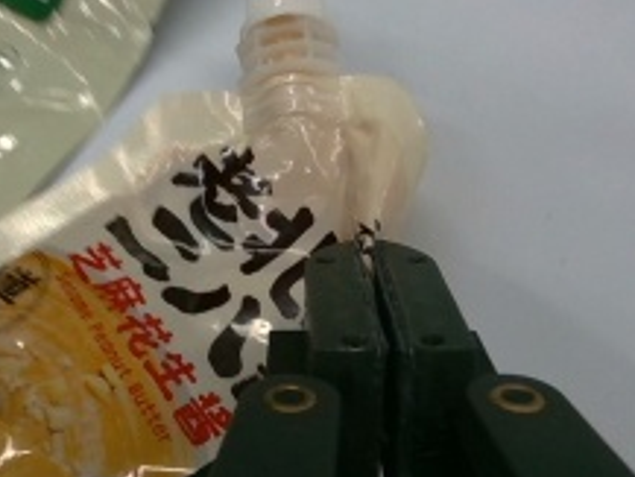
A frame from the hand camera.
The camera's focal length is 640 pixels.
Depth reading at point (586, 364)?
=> 12.7 cm
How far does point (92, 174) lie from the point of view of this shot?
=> 13.4 cm
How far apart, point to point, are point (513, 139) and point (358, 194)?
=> 6.1 cm
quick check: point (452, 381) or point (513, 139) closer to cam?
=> point (452, 381)
